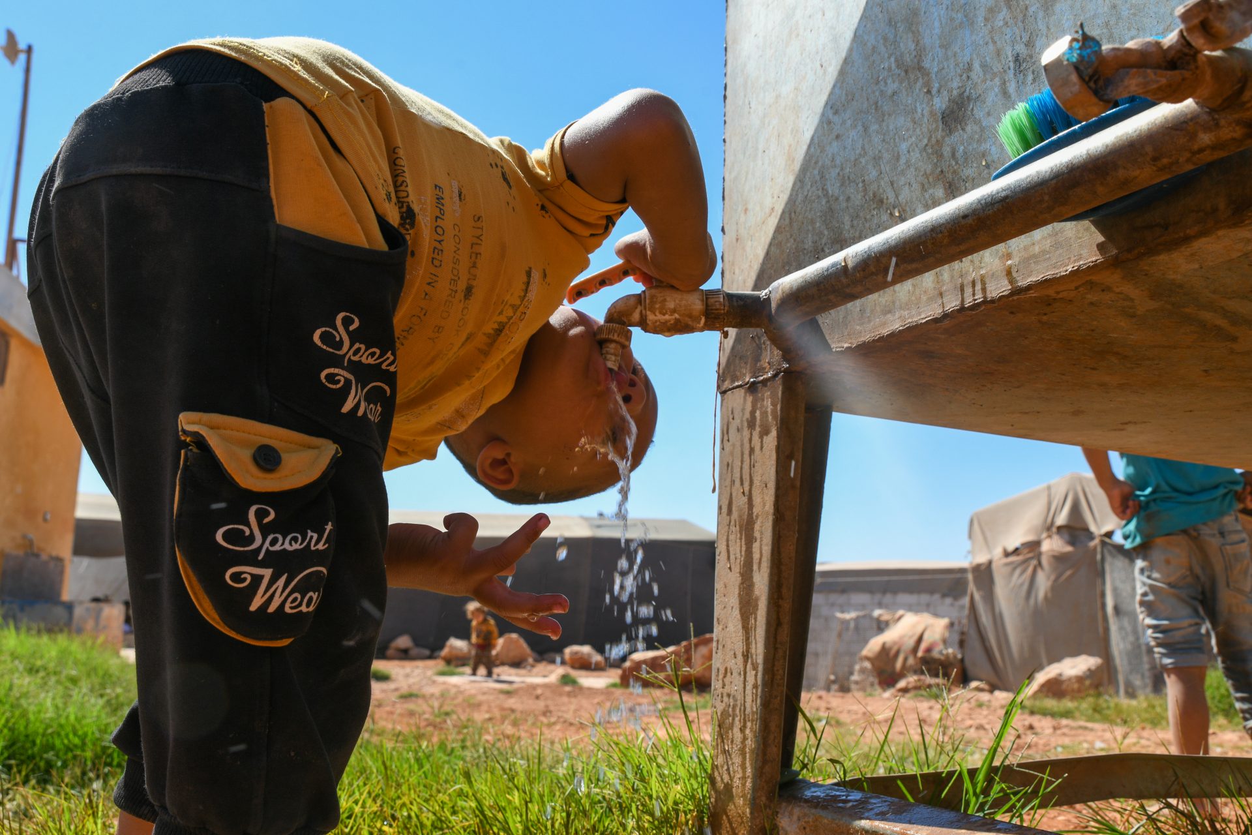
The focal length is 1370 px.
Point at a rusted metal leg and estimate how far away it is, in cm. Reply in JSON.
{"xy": [805, 570], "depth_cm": 136.1}
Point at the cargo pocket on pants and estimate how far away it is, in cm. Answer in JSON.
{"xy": [254, 525], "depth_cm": 99.3}
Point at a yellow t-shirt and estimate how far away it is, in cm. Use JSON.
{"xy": [446, 222], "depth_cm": 115.2}
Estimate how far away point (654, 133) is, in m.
1.191
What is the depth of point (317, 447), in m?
1.020
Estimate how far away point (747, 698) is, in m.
1.279
